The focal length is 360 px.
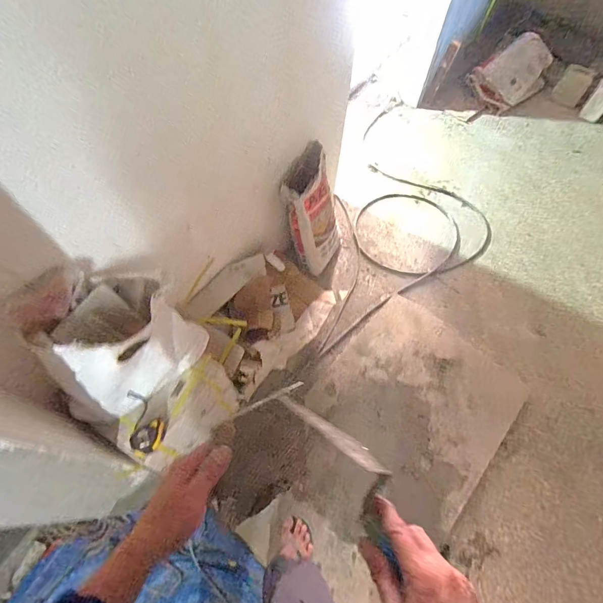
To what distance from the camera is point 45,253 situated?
2.419 feet

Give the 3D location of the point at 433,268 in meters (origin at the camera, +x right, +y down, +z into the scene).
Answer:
(0.671, -0.168, 1.813)

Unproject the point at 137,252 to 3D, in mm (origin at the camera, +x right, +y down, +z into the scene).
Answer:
(-430, -129, 934)

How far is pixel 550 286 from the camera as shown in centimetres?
180.0

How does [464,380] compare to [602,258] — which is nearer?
[464,380]

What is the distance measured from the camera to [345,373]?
1498 mm

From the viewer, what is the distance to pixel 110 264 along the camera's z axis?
2.866 feet

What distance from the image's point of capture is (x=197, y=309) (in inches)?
50.33

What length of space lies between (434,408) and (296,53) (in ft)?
4.617

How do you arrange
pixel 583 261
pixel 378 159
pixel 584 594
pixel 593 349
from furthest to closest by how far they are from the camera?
pixel 378 159 > pixel 583 261 > pixel 593 349 > pixel 584 594

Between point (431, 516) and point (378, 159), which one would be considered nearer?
point (431, 516)

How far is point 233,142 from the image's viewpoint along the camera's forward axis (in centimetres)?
117.8

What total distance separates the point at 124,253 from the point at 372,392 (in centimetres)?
105.8

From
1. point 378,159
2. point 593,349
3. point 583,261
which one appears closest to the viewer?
point 593,349

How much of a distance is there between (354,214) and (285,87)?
33.27 inches

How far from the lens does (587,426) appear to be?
147.7 centimetres

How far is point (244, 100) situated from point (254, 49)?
0.140 meters

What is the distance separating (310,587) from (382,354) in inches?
37.38

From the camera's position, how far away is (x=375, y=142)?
2.318m

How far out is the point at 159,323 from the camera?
834 mm

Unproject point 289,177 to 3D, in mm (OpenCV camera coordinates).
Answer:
(-51, -508, 1458)

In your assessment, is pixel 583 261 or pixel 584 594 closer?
pixel 584 594

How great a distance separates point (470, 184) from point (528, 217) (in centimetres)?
37.1
